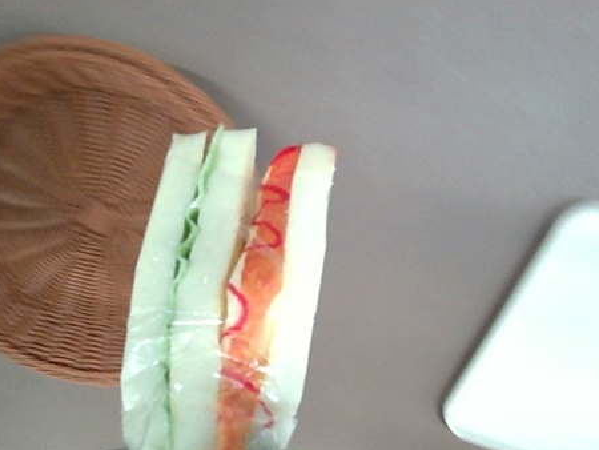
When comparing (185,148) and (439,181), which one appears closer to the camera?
(185,148)

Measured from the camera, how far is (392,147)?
1.460 feet

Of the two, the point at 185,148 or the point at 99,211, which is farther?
the point at 99,211

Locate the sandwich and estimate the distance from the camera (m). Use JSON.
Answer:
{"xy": [224, 346], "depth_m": 0.117}

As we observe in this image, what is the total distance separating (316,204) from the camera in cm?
14.0

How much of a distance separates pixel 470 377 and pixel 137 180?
366mm

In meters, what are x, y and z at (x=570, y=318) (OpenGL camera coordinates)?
(0.257, -0.090, -0.499)

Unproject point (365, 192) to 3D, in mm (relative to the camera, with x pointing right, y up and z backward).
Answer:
(57, 28, -456)

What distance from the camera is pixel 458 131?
443 millimetres

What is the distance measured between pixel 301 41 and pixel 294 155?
0.979 ft

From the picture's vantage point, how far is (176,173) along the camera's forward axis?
146 mm

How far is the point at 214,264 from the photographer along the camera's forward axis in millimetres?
127

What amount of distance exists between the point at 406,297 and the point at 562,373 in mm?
181

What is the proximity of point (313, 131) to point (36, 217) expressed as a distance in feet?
0.821

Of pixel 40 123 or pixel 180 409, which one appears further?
pixel 40 123

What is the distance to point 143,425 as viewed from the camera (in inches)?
4.37

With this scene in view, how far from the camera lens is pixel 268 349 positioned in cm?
11.9

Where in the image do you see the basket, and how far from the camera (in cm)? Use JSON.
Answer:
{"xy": [31, 242], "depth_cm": 44.2}

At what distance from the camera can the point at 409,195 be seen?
0.457 m
